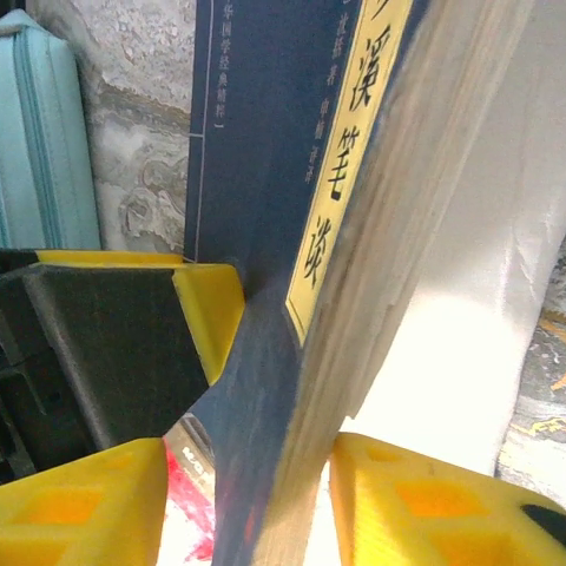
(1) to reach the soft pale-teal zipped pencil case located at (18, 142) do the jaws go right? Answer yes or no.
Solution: No.
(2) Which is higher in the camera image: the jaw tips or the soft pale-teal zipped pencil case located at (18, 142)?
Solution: The soft pale-teal zipped pencil case located at (18, 142).
